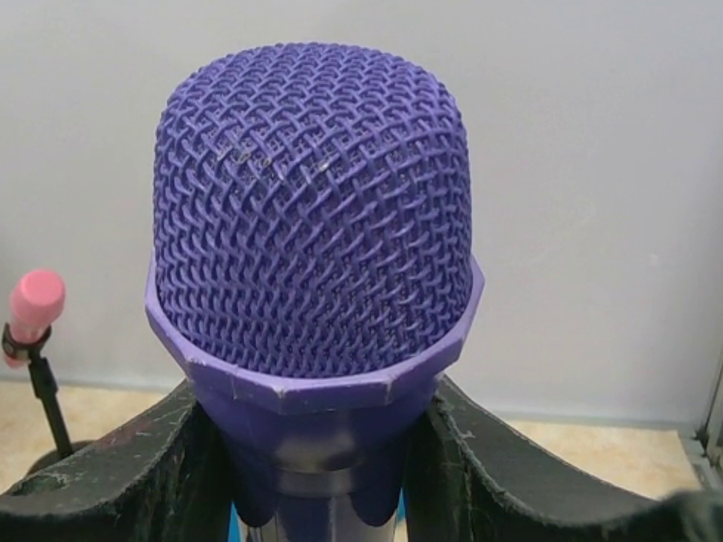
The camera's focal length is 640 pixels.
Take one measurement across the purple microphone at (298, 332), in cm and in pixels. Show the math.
Actual size: about 4.2 cm
Edge pixels: (155, 332), (466, 332)
Size in the image = 466 - 155 = 311 px
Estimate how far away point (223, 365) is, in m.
0.08
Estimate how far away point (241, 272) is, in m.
0.08
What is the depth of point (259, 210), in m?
0.07
